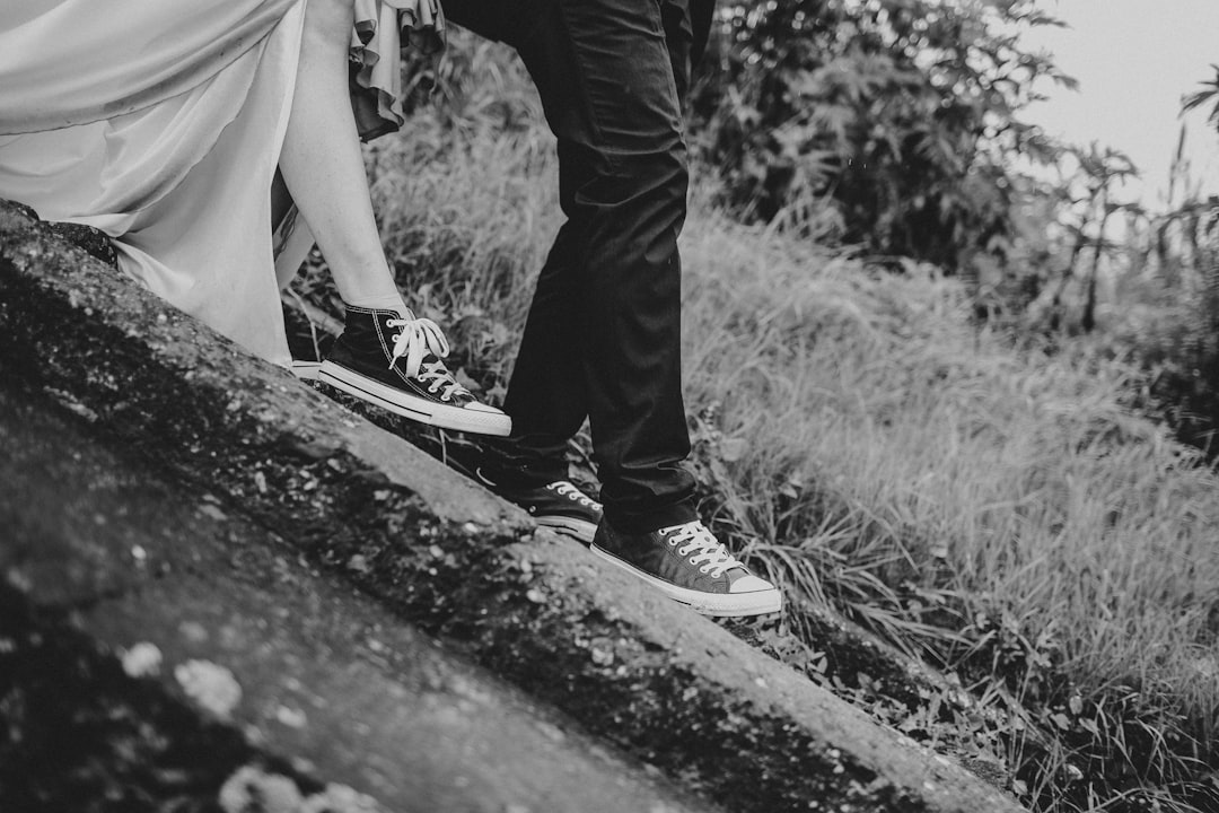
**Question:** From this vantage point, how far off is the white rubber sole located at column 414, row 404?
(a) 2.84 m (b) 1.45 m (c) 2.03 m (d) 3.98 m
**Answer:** b

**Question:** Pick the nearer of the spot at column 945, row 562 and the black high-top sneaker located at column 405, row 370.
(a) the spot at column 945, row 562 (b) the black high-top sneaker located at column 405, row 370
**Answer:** b

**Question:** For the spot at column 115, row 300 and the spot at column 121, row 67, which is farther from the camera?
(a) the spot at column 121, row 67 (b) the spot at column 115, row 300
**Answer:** a

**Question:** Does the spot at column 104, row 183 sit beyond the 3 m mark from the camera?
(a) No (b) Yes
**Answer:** a

